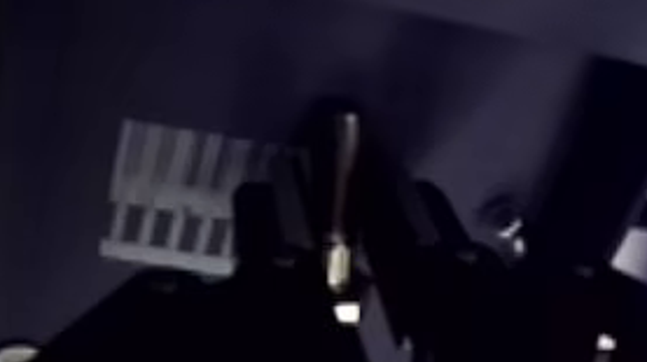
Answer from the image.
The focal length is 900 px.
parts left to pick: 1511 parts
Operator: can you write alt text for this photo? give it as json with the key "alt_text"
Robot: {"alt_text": "a dim, blurry close-up of a shiny slim metal piece among black gripper parts, with a grey slotted piece to the left"}
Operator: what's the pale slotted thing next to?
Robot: it's next to the dark gripper parts, just to their left.
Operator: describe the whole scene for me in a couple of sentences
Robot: it's a dark, blurry close-up with black gripper parts along the bottom and a slim shiny metal piece in the middle. a grey piece with a row of slots sits off to the left, and there are a few bright glints on the right.
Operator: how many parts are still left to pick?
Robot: there are 1511 parts left to pick.
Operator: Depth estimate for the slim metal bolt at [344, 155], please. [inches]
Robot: I'd say 6.8 in.
